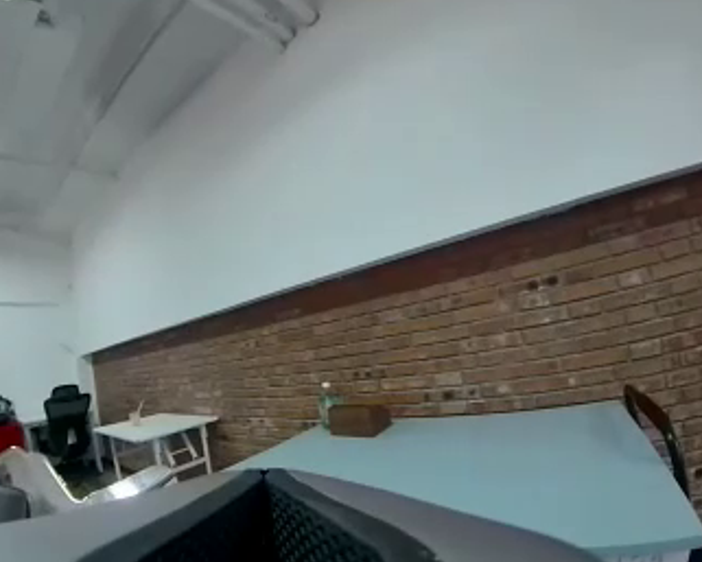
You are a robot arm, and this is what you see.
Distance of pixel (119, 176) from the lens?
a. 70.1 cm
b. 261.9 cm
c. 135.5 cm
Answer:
b. 261.9 cm
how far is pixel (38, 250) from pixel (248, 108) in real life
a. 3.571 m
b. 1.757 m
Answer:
a. 3.571 m
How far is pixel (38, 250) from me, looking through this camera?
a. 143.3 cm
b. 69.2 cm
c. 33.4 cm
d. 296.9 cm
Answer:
d. 296.9 cm
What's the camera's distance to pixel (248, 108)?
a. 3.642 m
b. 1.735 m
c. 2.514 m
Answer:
b. 1.735 m
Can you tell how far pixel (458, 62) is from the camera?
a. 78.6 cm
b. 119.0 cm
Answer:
b. 119.0 cm
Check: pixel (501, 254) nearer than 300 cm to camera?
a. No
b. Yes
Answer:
b. Yes
